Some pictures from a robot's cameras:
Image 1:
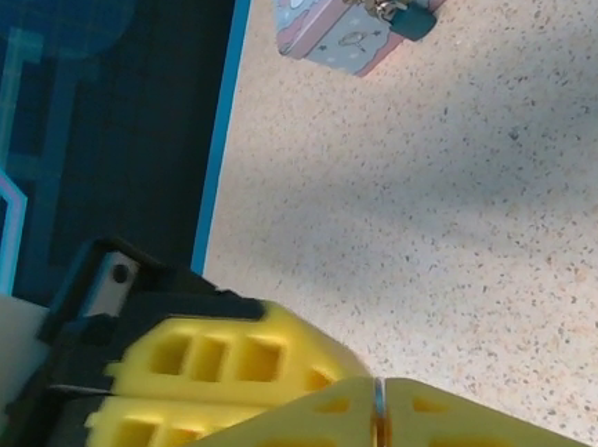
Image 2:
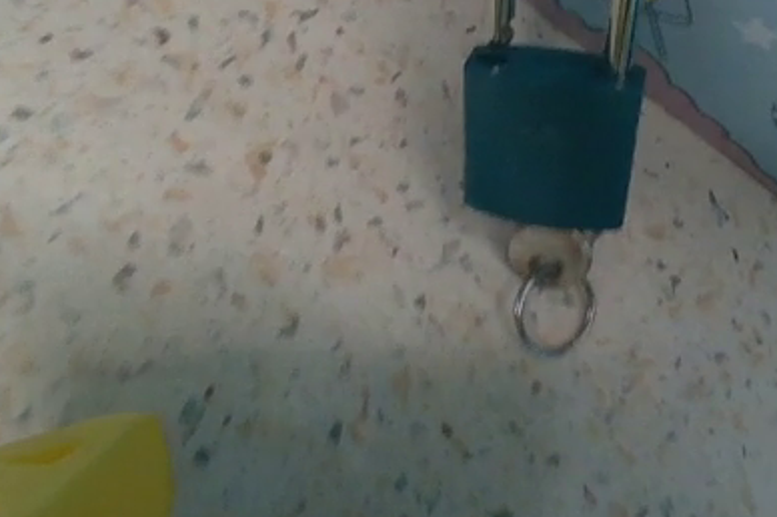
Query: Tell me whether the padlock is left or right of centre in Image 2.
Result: Right
